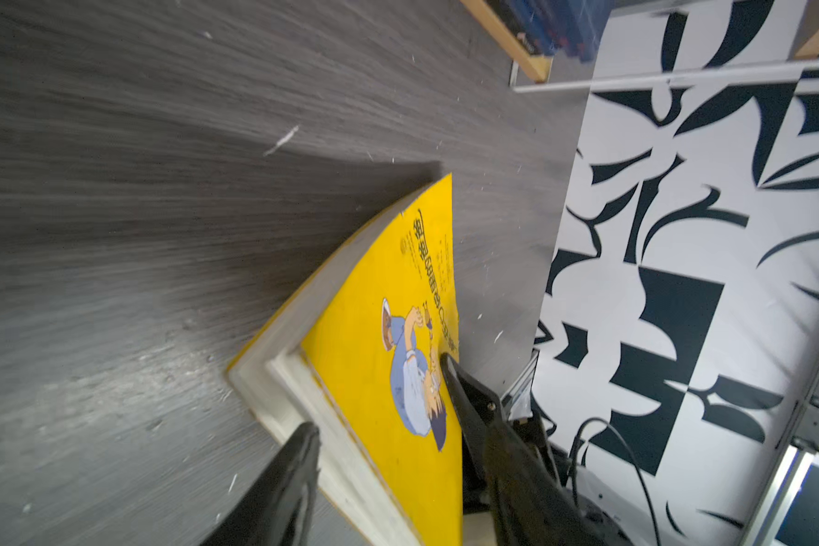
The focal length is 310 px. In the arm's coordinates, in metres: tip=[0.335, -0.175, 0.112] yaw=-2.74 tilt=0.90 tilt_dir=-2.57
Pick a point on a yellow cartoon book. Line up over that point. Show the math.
Yellow cartoon book: at (338, 364)
Where the gripper would land: (353, 413)
Offset right in the picture ≈ 0.000 m
Offset up in the picture ≈ 0.015 m
Picture right, in the arm's axes = (cos(yaw), sin(yaw)) = (cos(-2.74), sin(-2.74)) = (-0.920, -0.391)
Picture up, in the arm's axes = (-sin(yaw), cos(yaw)) = (0.391, -0.920)
Move = offset right · picture right + offset up · picture up = 0.000 · (-0.920, -0.391) + 0.015 · (0.391, -0.920) = (0.006, -0.014) m
Goal = tip + move = (0.335, -0.175) + (0.006, -0.014) = (0.341, -0.189) m
Length of the move = √(0.006² + (-0.014)²) = 0.015 m
Lined up before moving (within 0.02 m)? 0.015 < 0.02, so yes
